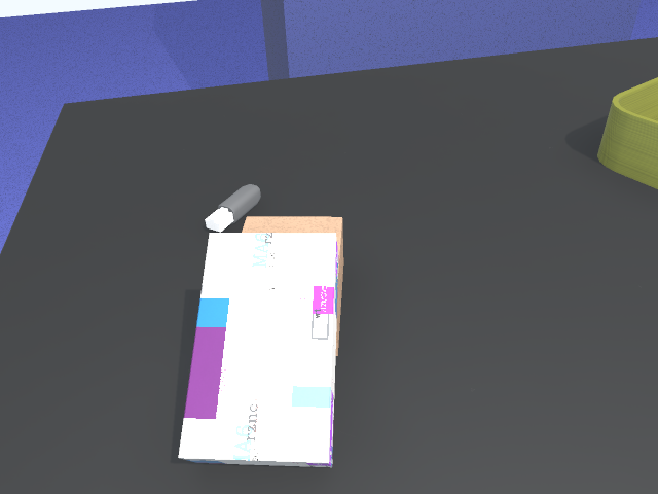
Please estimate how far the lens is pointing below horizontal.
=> about 36 deg
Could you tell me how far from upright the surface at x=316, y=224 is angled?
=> about 90 deg
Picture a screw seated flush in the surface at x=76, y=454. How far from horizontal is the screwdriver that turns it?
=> about 90 deg
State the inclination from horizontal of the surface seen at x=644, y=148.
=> about 90 deg
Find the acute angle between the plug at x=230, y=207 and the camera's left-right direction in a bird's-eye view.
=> about 62 deg
